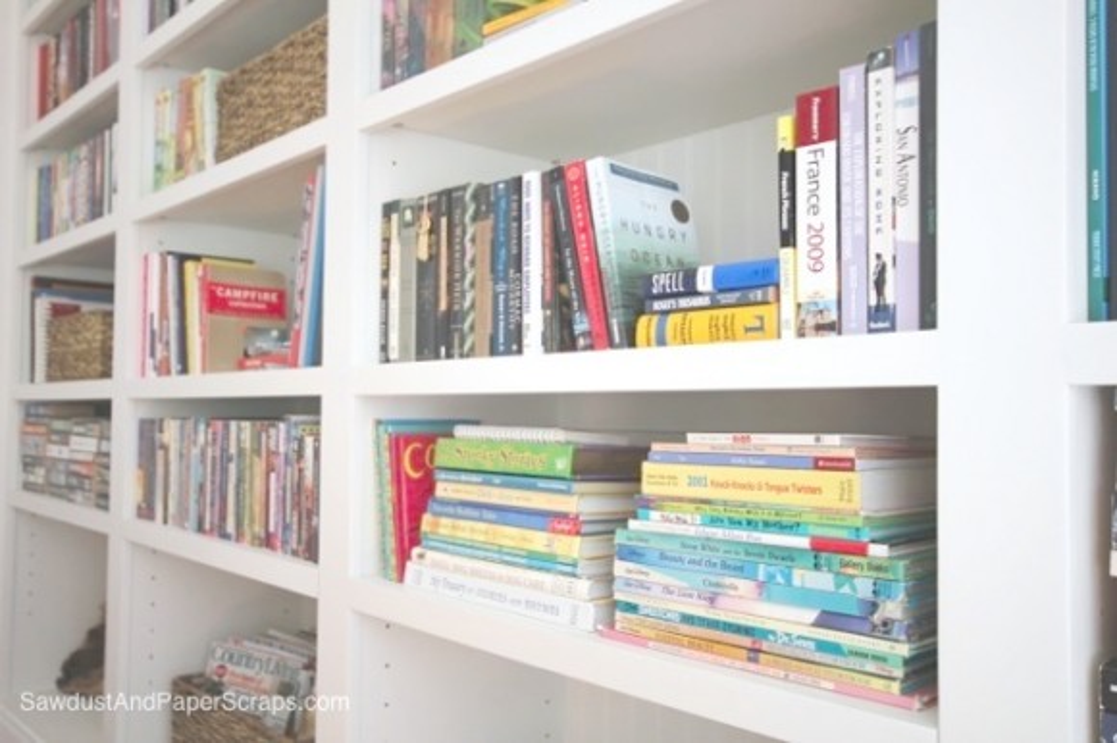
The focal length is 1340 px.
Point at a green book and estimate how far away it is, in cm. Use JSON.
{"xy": [542, 459], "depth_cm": 129.7}
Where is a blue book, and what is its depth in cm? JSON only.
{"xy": [520, 518], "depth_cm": 131.2}
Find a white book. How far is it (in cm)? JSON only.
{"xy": [908, 183], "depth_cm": 101.3}
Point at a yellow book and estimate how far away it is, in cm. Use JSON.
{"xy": [792, 486], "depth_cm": 108.3}
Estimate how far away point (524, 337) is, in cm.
130.2
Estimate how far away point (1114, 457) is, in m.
0.945
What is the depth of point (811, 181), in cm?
108.0
